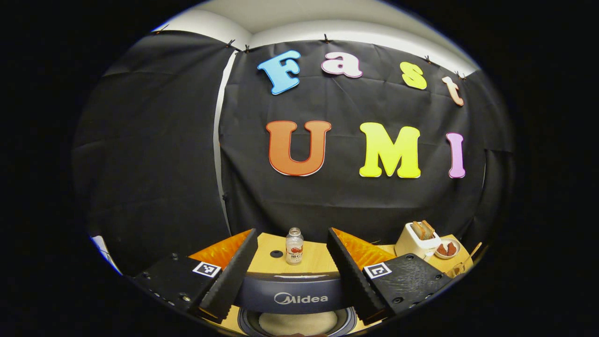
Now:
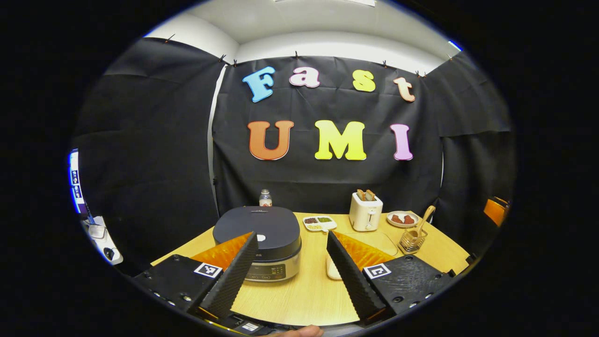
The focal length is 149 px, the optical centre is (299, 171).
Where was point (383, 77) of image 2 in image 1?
[430, 74]
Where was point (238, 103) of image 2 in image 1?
[253, 96]
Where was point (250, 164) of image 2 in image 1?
[270, 181]
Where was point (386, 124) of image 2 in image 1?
[441, 132]
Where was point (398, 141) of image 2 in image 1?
[453, 154]
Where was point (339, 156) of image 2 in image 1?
[389, 173]
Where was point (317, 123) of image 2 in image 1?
[363, 126]
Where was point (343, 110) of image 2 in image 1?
[394, 110]
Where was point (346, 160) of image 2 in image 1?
[397, 178]
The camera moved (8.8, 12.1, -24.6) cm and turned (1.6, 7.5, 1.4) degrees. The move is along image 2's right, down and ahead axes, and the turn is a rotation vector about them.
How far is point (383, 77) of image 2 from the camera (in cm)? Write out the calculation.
In image 1: (430, 74)
Lens distortion: too large to triangulate
Depth ≈ 80.3 cm
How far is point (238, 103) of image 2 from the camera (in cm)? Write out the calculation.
In image 1: (253, 96)
Lens distortion: too large to triangulate
Depth ≈ 87.9 cm
